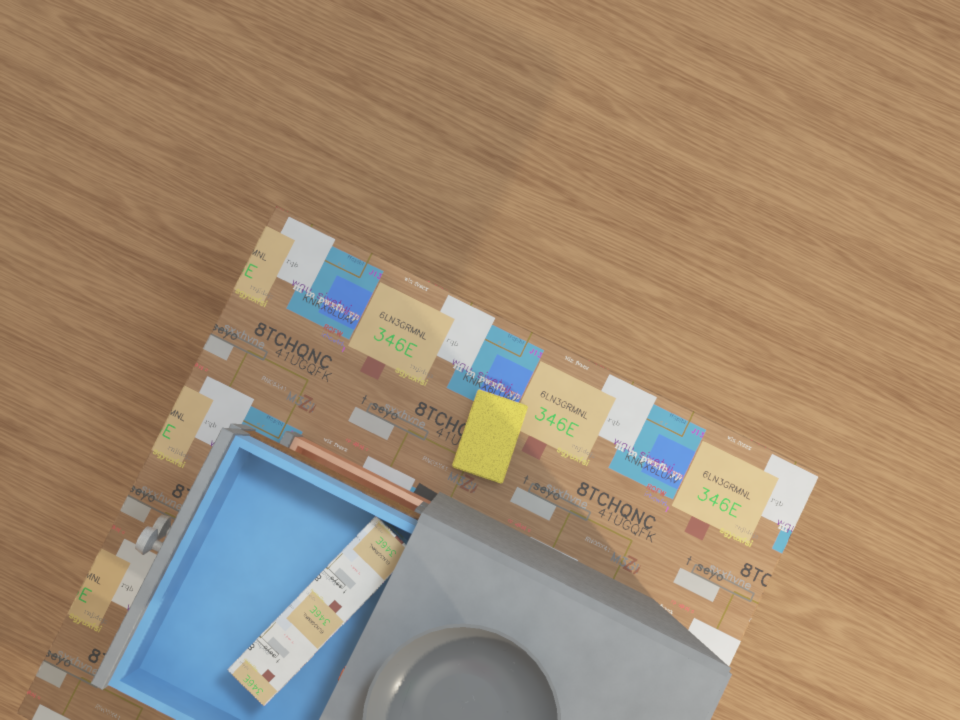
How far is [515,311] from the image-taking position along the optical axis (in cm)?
228.3

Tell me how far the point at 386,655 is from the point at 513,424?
51.7cm

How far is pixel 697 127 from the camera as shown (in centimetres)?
230.8

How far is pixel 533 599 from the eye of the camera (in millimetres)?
1086

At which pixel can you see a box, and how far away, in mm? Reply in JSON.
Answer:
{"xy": [319, 610], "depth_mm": 1136}

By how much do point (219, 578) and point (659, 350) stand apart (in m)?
1.273

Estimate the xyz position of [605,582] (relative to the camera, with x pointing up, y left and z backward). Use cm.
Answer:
(-26.1, -14.7, -140.5)

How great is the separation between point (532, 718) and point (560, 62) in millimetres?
1542

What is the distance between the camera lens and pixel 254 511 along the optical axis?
1.181 metres

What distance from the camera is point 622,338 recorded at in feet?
7.478

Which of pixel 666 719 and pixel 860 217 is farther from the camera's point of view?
pixel 860 217

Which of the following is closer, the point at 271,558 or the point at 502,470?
the point at 271,558

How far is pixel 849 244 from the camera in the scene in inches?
90.23

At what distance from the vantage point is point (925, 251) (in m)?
2.291

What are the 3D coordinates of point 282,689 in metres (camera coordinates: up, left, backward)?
(-0.321, 0.192, -1.169)

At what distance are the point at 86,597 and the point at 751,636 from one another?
1243 millimetres

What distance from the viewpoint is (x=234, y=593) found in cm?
117.6

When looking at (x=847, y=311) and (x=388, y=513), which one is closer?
(x=388, y=513)
